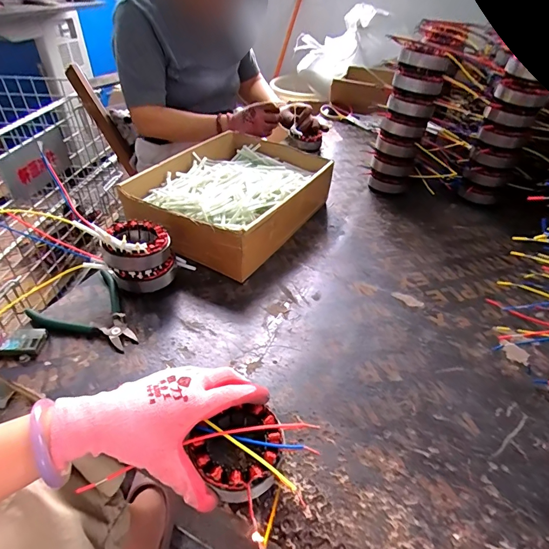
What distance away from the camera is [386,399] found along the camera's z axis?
42.9cm

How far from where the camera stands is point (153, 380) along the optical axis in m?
0.346

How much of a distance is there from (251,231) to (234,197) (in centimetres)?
9.3

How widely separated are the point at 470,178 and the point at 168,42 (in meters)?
0.743

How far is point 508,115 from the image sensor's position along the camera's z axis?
0.689 metres

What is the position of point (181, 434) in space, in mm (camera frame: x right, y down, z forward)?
(-79, 135, 321)

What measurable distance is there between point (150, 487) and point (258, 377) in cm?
37.4

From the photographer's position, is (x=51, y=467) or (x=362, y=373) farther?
(x=362, y=373)

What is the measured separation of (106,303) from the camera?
528 mm

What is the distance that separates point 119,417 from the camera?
1.001 feet

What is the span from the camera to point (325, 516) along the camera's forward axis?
1.101 ft

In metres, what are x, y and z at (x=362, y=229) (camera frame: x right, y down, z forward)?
(0.161, -0.082, 0.695)

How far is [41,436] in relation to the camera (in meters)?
0.288

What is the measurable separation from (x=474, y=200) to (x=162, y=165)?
60.7 cm

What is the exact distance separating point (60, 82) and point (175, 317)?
1125 millimetres

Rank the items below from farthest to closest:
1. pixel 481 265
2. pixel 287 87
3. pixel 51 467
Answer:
pixel 287 87 > pixel 481 265 > pixel 51 467

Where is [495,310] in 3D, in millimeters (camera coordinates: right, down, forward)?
(317, 52, 547)

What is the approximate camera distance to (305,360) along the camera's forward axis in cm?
46.4

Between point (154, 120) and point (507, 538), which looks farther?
point (154, 120)

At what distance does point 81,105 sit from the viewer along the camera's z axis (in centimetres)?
112.2

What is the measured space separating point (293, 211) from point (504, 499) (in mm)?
446

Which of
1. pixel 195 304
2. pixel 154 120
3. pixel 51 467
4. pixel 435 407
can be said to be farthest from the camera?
pixel 154 120

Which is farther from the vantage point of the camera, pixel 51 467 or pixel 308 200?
pixel 308 200
